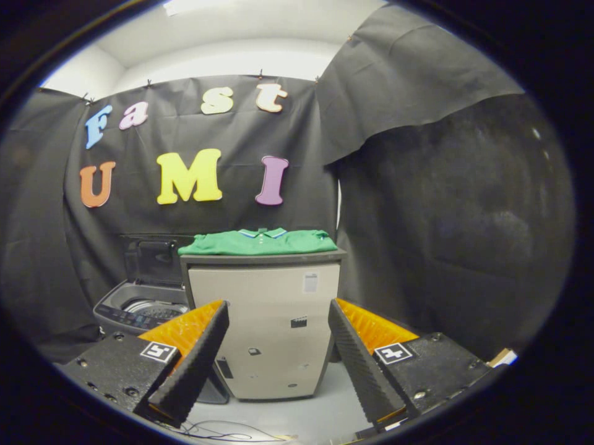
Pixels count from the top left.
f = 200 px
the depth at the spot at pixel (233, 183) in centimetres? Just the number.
98.9
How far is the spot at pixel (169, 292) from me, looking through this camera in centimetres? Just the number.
60.3
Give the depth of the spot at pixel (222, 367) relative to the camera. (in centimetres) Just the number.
43.6
